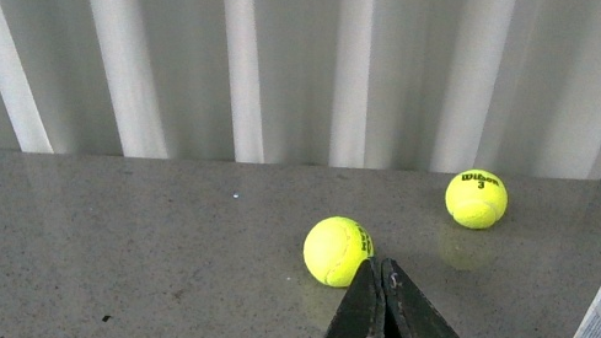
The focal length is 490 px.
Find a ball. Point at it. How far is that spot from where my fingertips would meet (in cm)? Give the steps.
Where the fingertips would meet: at (369, 278), depth ≈ 10.2 cm
Ball: at (476, 198), depth ≈ 54.9 cm
Forward = object depth − fingertip depth = 54.9 − 10.2 = 44.7 cm
Right of the fingertips ≈ 15.9 cm
Down from the fingertips ≈ 0.4 cm
Straight-line distance = √(forward² + right² + down²) = √(44.7² + 15.9² + 0.4²) = 47.4 cm
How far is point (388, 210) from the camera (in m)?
0.607
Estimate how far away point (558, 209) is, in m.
0.633
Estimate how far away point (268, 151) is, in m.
0.683
